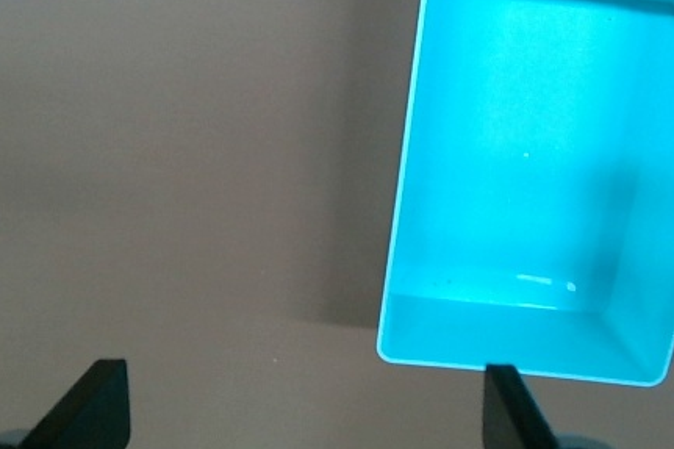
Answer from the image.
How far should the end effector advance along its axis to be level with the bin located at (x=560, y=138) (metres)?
Approximately 0.389 m
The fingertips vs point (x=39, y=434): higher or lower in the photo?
Higher
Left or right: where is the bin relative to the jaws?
Right
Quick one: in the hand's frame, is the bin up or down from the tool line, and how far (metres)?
0.030 m up
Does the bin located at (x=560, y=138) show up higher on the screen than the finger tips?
Yes
